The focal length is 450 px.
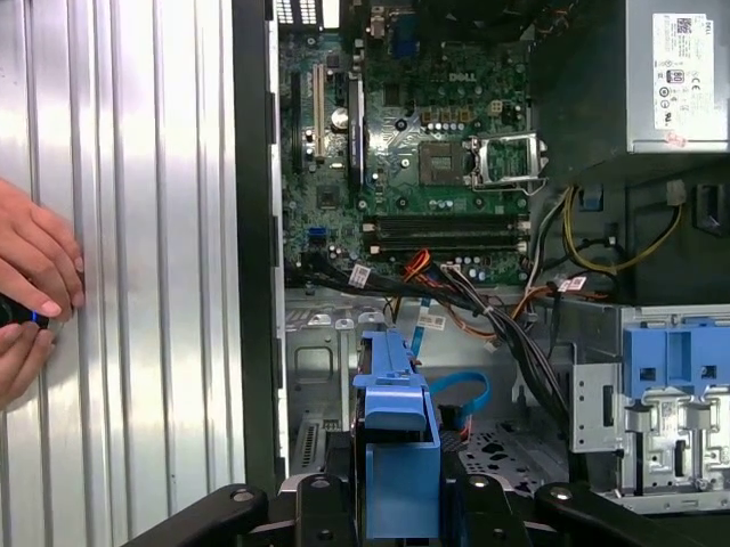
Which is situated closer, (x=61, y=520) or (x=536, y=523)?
(x=536, y=523)

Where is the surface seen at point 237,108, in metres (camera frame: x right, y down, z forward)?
(-0.075, -0.102, 0.271)

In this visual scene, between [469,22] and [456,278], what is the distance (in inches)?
8.56

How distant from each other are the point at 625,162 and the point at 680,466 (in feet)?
0.718

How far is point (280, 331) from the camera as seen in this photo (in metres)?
0.284

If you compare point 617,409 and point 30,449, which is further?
point 30,449

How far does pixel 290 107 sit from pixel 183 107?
4.30 inches

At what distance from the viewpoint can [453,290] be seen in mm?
389

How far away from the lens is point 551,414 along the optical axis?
335mm

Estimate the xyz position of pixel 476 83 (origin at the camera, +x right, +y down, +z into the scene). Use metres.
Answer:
(0.111, -0.189, 0.437)

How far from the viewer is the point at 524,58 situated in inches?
17.34

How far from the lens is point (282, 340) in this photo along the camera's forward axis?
283 millimetres

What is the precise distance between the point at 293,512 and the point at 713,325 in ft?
1.046

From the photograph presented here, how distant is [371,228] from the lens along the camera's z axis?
16.42 inches

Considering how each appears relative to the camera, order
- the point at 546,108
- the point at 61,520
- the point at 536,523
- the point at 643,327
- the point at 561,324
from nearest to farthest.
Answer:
the point at 536,523 → the point at 643,327 → the point at 561,324 → the point at 546,108 → the point at 61,520

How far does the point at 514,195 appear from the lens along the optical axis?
0.442 m

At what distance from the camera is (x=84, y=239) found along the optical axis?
438 millimetres
